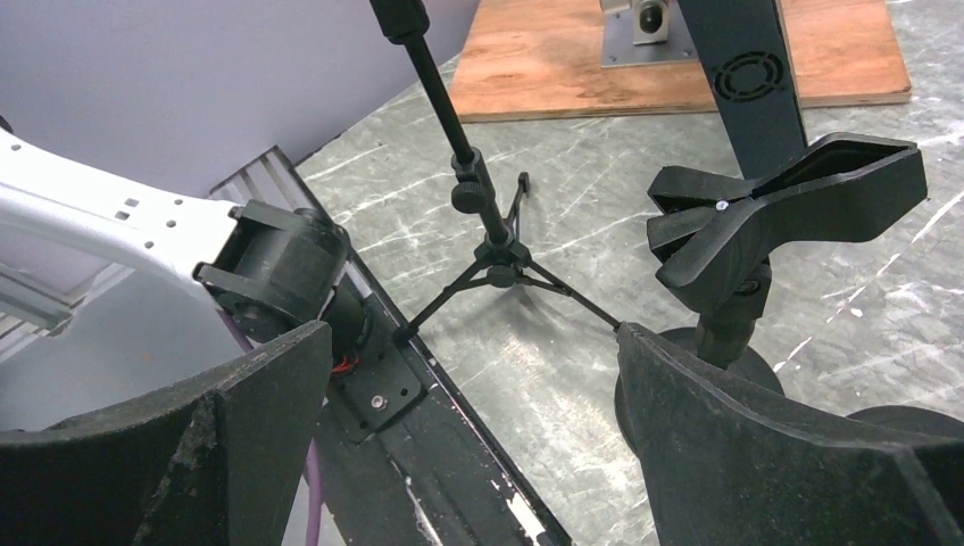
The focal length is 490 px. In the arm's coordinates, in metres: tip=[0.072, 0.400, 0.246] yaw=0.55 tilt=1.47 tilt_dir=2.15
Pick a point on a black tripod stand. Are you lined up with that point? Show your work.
Black tripod stand: pixel (504, 258)
Spot straight below the gripper: (575, 482)
Gap right in the picture ≈ -0.031 m
Gap up in the picture ≈ 0.145 m
Picture right, in the arm's axes = (cos(yaw), sin(yaw)) = (cos(0.55), sin(0.55)) = (0.853, 0.523)
Picture up, in the arm's axes = (-sin(yaw), cos(yaw)) = (-0.523, 0.853)
Move = gap right · picture right + gap up · picture up = -0.031 · (0.853, 0.523) + 0.145 · (-0.523, 0.853) = (-0.102, 0.107) m
Target = tip + move = (0.072, 0.400) + (-0.102, 0.107) = (-0.030, 0.507) m
Distance to move = √((-0.102)² + 0.107²) = 0.148 m
Lined up (within 0.02 m)? 0.148 ≥ 0.02, so no
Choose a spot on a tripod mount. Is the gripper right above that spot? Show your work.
Tripod mount: pixel (845, 190)
Spot straight below the gripper: (575, 482)
Gap right in the picture ≈ 0.111 m
Gap up in the picture ≈ 0.029 m
Picture right, in the arm's axes = (cos(yaw), sin(yaw)) = (cos(0.55), sin(0.55)) = (0.853, 0.523)
Picture up, in the arm's axes = (-sin(yaw), cos(yaw)) = (-0.523, 0.853)
Move = gap right · picture right + gap up · picture up = 0.111 · (0.853, 0.523) + 0.029 · (-0.523, 0.853) = (0.080, 0.083) m
Target = tip + move = (0.072, 0.400) + (0.080, 0.083) = (0.152, 0.483) m
Distance to move = √(0.080² + 0.083²) = 0.115 m
Lined up (within 0.02 m)? 0.115 ≥ 0.02, so no
